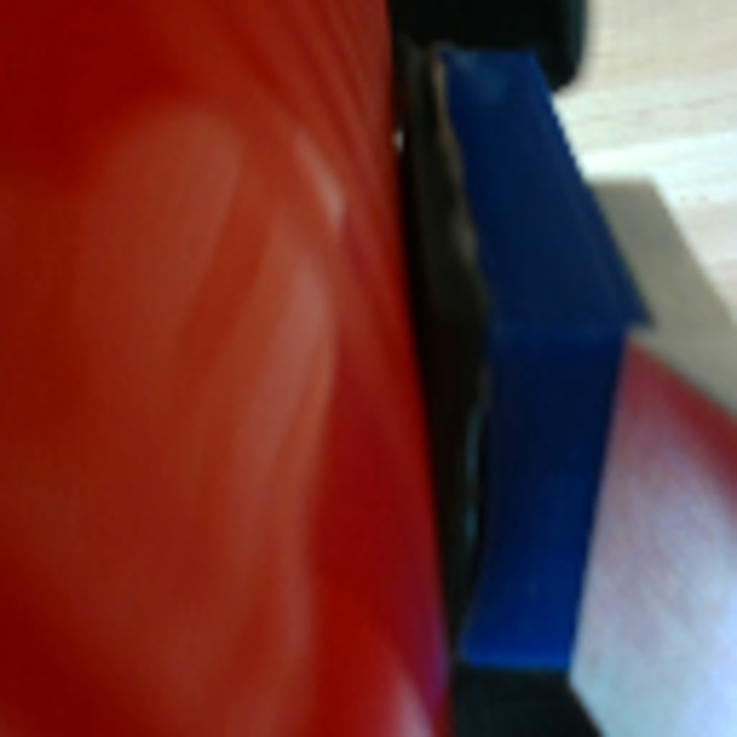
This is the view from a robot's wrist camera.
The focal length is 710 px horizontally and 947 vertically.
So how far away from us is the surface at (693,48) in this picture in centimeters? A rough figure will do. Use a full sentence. The surface at (693,48) is at a depth of 33 centimeters.
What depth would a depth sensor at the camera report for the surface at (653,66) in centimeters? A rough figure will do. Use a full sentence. The scene depth at the surface at (653,66) is 34 centimeters.
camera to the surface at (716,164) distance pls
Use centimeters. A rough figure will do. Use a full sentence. The distance from the camera to the surface at (716,164) is 36 centimeters.
